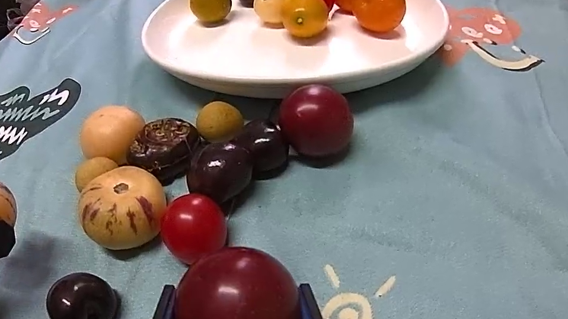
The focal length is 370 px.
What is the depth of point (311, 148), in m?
0.18
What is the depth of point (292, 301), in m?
0.10
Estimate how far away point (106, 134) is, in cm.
20.9
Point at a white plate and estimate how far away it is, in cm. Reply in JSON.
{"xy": [245, 58], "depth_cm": 26.8}
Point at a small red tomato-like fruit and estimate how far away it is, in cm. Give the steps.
Position in the image: (192, 224)
Endpoints: (163, 241), (222, 211)
Apparent span = √((222 - 163)² + (241 - 211)²) = 66 px
Real span ≈ 2.9 cm
Depth = focal length · real span / apparent span = 370 · 2.9 / 66 = 16.3 cm
